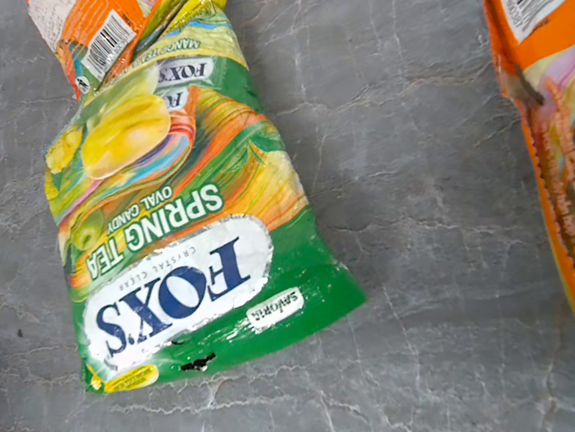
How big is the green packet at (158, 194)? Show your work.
Real size ≈ 13.7 cm
Edges: (108, 85), (236, 364)
Size in the image = √((236 - 108)² + (364 - 85)²) = 307 px
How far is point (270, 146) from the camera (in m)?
0.18
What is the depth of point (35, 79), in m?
0.31
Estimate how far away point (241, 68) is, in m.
0.20
